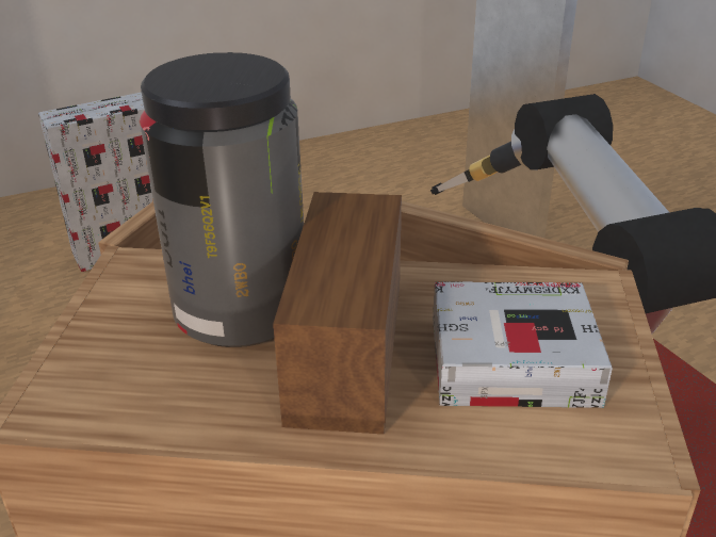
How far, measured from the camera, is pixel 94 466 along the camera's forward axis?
0.402 meters

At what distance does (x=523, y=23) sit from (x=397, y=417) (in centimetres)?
216.6

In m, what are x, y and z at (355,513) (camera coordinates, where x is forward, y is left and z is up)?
(0.401, 0.001, -0.120)

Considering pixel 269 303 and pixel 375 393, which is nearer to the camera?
pixel 375 393

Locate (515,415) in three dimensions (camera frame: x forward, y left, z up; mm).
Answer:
(415, -80, -74)

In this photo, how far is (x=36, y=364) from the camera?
0.450 meters

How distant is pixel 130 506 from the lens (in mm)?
417

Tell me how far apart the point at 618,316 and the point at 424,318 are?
11.4 cm

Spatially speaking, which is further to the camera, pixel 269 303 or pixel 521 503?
pixel 269 303

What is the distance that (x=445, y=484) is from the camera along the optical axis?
38.3 cm

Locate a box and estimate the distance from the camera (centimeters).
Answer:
(518,345), 41.7 centimeters

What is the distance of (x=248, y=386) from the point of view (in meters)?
0.434

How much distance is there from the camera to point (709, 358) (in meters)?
2.239

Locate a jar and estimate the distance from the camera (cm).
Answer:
(224, 190), 40.0 cm

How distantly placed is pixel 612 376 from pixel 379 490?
14.3cm

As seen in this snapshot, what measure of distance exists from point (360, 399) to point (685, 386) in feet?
3.265

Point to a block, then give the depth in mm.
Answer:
(340, 314), 378 mm

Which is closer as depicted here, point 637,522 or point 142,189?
point 637,522

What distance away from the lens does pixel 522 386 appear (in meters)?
0.411

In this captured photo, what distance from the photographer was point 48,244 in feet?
9.091
